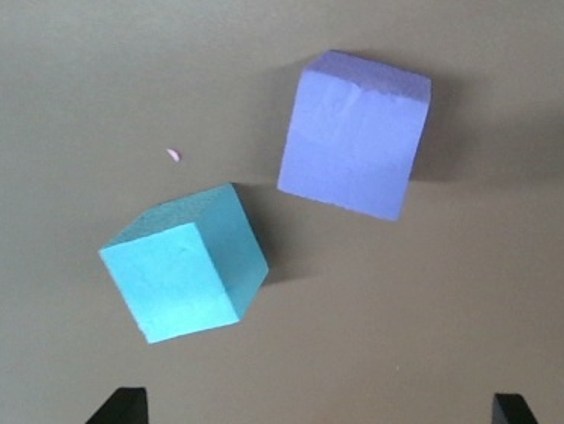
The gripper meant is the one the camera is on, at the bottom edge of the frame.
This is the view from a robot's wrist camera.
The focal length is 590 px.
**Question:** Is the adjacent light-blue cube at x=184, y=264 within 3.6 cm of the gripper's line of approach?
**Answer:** no

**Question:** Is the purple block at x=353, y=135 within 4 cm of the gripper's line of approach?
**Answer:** no

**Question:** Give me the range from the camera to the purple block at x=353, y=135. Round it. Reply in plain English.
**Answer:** Its depth is about 27 cm.

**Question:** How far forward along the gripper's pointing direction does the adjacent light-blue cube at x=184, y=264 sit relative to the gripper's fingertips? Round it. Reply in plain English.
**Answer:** It's 14 cm.

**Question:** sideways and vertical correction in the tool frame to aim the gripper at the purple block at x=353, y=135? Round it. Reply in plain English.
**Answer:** It's 1 cm to the right and 8 cm up in the gripper's frame.

